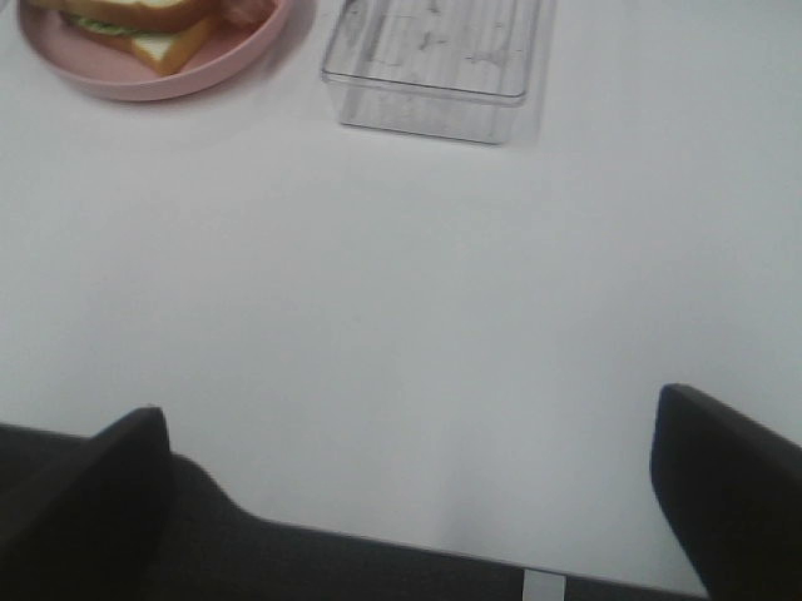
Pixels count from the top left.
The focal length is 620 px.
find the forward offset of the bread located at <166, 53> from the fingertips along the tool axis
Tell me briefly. Estimated 374 millimetres.
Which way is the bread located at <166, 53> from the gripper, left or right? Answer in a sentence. I'd say left.
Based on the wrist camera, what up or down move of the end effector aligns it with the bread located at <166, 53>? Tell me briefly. Around 62 millimetres up, I think.
